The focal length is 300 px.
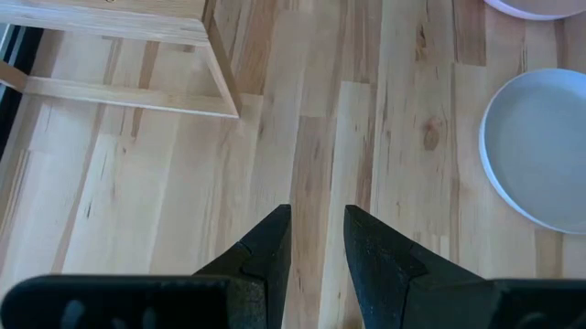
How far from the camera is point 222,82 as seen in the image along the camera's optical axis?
25.3cm

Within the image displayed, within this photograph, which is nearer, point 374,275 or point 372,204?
point 374,275

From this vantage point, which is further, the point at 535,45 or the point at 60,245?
the point at 535,45

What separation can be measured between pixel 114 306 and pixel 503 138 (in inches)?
15.94

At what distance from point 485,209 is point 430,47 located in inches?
8.06

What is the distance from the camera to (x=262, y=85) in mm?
349

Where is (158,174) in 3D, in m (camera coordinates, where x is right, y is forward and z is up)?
(-0.149, 0.324, -0.008)

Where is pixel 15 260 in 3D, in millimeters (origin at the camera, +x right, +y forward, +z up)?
(-287, 302, -95)

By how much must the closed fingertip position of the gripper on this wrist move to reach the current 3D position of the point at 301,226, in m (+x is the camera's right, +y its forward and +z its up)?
(-0.003, 0.208, -0.044)

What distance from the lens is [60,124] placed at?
0.332 m

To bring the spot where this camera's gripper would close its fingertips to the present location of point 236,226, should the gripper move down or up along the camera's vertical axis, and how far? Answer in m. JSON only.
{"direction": "down", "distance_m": 0.044}

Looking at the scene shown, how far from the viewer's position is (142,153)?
32.9 centimetres

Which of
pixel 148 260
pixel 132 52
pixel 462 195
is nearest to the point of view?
pixel 148 260

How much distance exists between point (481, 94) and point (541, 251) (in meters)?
0.188

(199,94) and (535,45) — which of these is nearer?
(199,94)

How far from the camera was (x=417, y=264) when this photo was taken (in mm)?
64

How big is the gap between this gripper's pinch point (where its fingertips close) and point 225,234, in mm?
226

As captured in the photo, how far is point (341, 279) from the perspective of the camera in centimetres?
30.7

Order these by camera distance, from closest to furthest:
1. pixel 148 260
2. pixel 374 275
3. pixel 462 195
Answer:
pixel 374 275
pixel 148 260
pixel 462 195

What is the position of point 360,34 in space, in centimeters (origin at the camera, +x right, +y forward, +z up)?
(8.1, 36.6, 16.5)

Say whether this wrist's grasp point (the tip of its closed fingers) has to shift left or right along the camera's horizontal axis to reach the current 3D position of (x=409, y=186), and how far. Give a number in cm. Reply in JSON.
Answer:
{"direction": "right", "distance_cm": 11.7}

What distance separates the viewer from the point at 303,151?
334 mm

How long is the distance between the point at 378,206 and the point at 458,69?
7.83 inches

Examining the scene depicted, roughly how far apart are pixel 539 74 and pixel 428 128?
0.145 meters

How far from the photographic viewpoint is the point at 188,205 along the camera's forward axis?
0.319 m

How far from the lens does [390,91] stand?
0.351 m

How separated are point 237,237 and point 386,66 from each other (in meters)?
0.265
